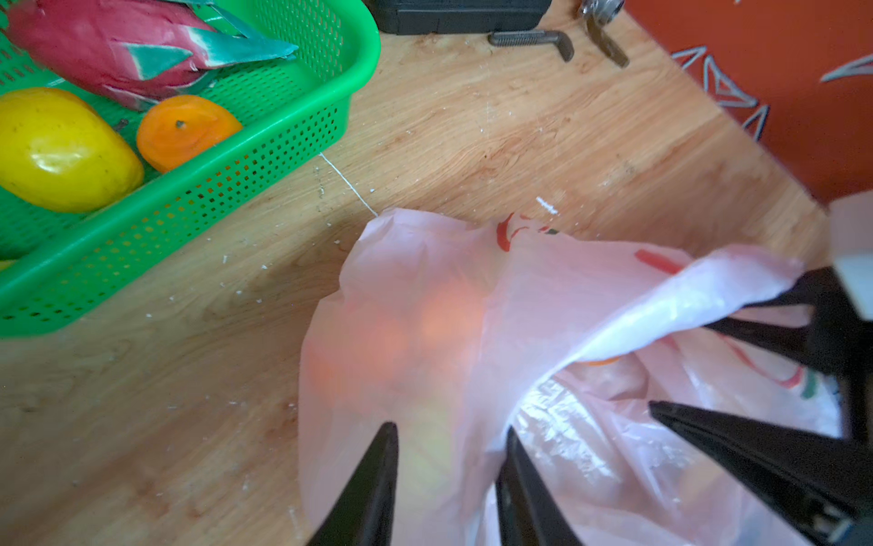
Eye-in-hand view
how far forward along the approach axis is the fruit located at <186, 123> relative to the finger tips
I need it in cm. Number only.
20.1
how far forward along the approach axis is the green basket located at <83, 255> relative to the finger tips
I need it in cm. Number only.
8.8
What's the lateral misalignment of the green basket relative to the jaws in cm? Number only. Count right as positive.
-19.0
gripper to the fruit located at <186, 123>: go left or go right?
left
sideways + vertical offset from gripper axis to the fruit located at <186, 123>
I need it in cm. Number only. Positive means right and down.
-19.9, -7.1
